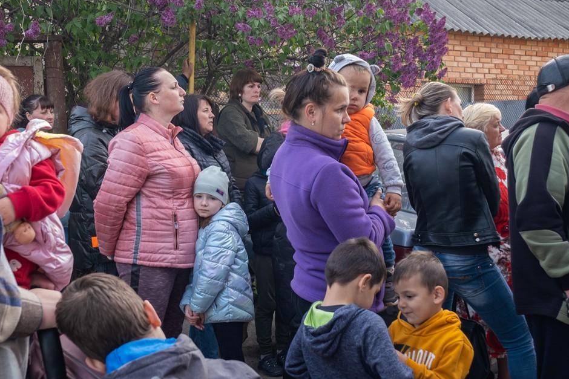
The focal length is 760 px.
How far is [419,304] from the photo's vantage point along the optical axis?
3.22m

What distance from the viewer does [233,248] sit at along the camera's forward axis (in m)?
4.31

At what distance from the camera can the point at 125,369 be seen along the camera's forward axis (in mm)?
1857

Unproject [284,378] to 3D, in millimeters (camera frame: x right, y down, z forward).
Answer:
(-4, 1056, 4221)

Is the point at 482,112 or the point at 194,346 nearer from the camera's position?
the point at 194,346

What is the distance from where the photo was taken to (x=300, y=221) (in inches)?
137

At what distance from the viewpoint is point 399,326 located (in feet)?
10.9

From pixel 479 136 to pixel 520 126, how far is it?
0.66 metres

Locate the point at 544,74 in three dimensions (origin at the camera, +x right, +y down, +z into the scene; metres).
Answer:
(1.18, -0.52, 3.56)

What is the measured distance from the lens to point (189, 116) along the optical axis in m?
4.91

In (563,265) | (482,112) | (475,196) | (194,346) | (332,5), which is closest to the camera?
(194,346)

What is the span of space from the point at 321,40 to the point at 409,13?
2.90 feet

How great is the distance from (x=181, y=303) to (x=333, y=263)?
5.35 ft

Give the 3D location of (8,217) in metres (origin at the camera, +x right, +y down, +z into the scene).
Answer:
(-0.80, 0.08, 2.14)

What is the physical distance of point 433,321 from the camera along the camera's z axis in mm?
3240

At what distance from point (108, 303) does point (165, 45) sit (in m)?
4.64

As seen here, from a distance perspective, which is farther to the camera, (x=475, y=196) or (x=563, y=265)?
(x=475, y=196)

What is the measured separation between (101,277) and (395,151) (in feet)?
14.8

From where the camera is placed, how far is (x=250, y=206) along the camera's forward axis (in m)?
5.46

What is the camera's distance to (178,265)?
424cm

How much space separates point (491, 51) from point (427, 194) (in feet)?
37.9

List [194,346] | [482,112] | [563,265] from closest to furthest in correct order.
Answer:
1. [194,346]
2. [563,265]
3. [482,112]

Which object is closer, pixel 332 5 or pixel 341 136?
pixel 341 136
